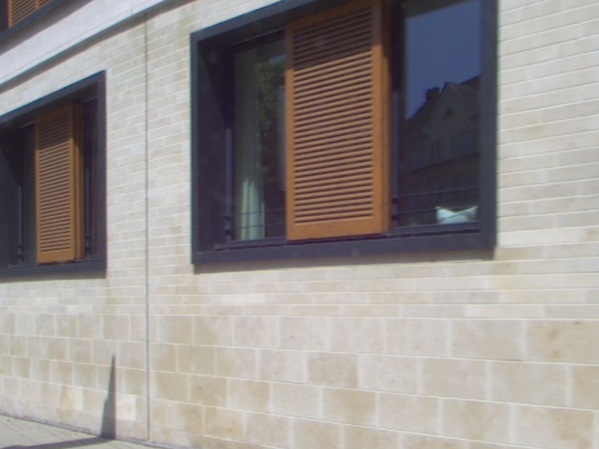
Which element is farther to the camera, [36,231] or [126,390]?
[36,231]

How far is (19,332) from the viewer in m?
9.21

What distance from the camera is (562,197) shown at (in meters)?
4.59

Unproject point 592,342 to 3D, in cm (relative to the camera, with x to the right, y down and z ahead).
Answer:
(181, 70, 439)

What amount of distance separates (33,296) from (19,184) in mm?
1873

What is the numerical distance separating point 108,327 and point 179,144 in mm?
2114

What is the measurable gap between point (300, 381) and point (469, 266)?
1.72m

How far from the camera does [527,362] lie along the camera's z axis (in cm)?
463

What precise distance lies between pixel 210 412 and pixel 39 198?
4.25 meters

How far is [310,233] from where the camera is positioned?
6091 mm

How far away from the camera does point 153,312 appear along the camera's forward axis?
711cm

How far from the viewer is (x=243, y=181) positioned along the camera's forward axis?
23.6ft

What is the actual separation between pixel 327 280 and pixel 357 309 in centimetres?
38

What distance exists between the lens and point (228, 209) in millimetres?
6921

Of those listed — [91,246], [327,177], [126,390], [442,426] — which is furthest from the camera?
[91,246]

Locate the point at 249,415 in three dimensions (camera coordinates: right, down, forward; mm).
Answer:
(-441, 1604, 6132)

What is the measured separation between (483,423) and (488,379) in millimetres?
290

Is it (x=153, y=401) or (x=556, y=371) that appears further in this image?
(x=153, y=401)

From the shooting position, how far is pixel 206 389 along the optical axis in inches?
256

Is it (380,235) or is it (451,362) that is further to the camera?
(380,235)

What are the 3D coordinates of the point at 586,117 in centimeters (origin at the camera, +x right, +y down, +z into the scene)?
(177, -63, 456)

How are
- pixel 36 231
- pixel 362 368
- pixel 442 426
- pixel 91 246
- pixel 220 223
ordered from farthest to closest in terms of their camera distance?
pixel 36 231
pixel 91 246
pixel 220 223
pixel 362 368
pixel 442 426

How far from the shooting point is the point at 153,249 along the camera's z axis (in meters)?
7.19
